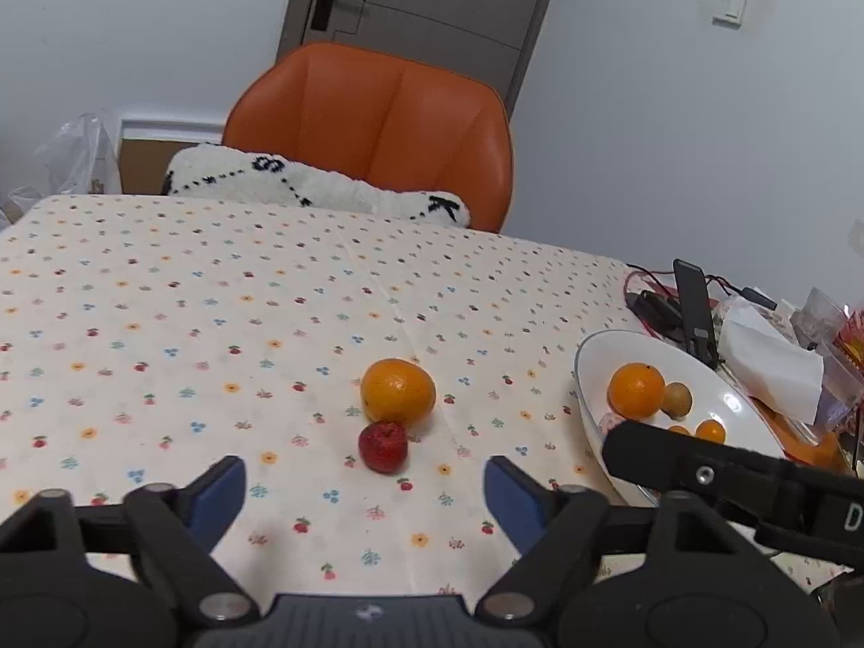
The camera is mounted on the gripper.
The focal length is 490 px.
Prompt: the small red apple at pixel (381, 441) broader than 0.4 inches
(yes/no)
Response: yes

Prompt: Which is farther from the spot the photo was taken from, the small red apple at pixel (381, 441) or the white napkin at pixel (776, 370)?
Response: The white napkin is further.

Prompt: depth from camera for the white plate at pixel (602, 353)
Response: 12.3 inches.

